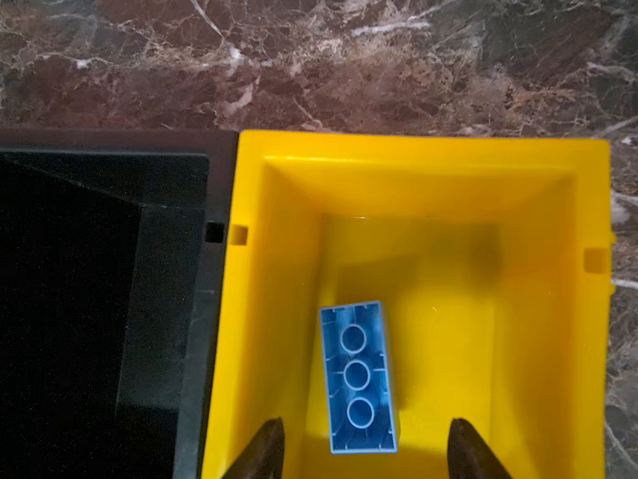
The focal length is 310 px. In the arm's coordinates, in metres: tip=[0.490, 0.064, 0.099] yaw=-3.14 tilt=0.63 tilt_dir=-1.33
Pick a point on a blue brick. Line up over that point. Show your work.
Blue brick: at (364, 430)
Where the gripper would land: (376, 395)
Gap right in the image ≈ -0.006 m
Gap up in the image ≈ -0.014 m
Image right, in the arm's axes = (cos(yaw), sin(yaw)) = (cos(-3.14), sin(-3.14)) = (-1.000, -0.002)
Image up, in the arm's axes = (-sin(yaw), cos(yaw)) = (0.002, -1.000)
Move = gap right · image right + gap up · image up = -0.006 · (-1.000, -0.002) + (-0.014) · (0.002, -1.000) = (0.006, 0.014) m
Target = tip + move = (0.490, 0.064) + (0.006, 0.014) = (0.496, 0.078) m
Distance to move = √(0.006² + 0.014²) = 0.015 m
Lined up to begin with (within 0.02 m)? 0.015 < 0.02, so yes
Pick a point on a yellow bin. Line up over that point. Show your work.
Yellow bin: at (462, 231)
Where the gripper would land: (376, 395)
Gap right in the image ≈ 0.044 m
Gap up in the image ≈ 0.074 m
Image right, in the arm's axes = (cos(yaw), sin(yaw)) = (cos(-3.14), sin(-3.14)) = (-1.000, -0.002)
Image up, in the arm's axes = (-sin(yaw), cos(yaw)) = (0.002, -1.000)
Move = gap right · image right + gap up · image up = 0.044 · (-1.000, -0.002) + 0.074 · (0.002, -1.000) = (-0.044, -0.074) m
Target = tip + move = (0.490, 0.064) + (-0.044, -0.074) = (0.446, -0.010) m
Distance to move = √((-0.044)² + (-0.074)²) = 0.086 m
Lined up to begin with (within 0.02 m)? 0.086 ≥ 0.02, so no
